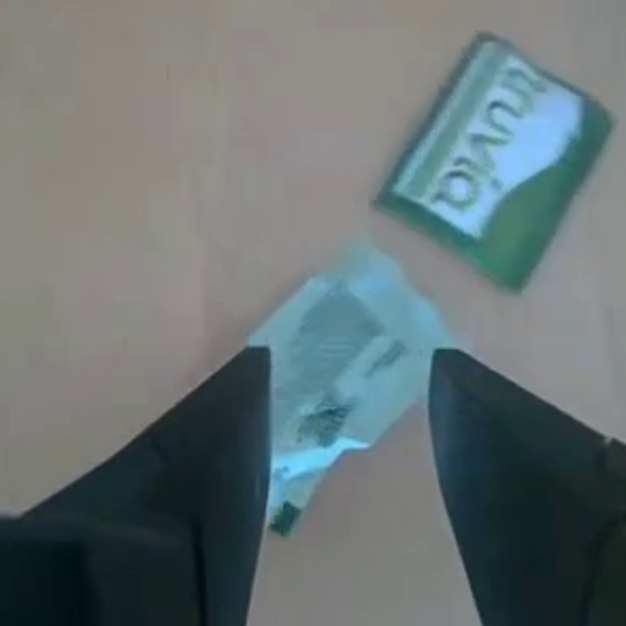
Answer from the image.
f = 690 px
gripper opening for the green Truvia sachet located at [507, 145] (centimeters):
4
